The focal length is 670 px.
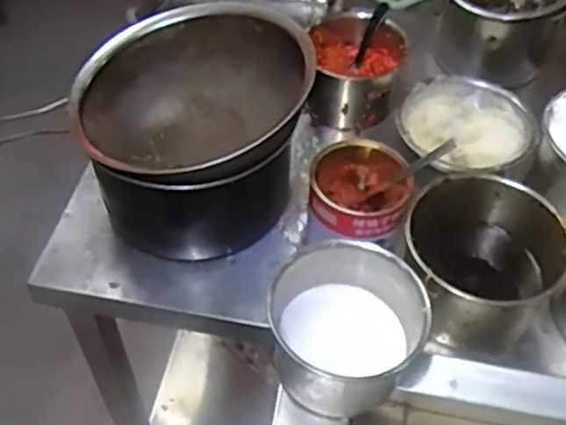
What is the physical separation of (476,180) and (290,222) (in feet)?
0.689

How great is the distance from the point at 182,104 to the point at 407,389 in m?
0.379

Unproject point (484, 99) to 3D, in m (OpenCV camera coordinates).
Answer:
(0.254, -0.142, 0.842)

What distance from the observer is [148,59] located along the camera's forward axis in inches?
29.49

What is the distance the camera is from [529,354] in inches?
26.84

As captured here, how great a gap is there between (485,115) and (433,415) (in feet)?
1.249

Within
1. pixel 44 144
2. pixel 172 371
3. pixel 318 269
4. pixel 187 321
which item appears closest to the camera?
pixel 318 269

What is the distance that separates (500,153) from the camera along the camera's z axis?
0.800m

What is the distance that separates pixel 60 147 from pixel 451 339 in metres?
1.346

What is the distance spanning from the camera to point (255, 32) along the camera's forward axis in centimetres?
73.8

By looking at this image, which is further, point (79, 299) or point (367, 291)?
point (79, 299)

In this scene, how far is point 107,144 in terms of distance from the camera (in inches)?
27.35

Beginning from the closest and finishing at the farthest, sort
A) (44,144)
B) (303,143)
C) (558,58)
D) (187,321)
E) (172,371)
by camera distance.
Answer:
(187,321) < (303,143) < (558,58) < (172,371) < (44,144)

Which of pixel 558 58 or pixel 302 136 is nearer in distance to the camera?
pixel 302 136

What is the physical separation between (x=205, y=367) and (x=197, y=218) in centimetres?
58.2

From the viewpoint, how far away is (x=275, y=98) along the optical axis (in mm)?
722

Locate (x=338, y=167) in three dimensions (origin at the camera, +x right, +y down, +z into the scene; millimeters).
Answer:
(57, -47, 696)

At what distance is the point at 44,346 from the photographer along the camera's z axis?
1.693m

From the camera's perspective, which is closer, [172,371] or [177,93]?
[177,93]

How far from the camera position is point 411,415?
67.1cm

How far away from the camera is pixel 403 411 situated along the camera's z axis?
0.672 metres

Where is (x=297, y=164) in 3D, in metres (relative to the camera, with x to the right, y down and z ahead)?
(0.018, -0.061, 0.854)

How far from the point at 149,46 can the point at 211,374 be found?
75.8cm
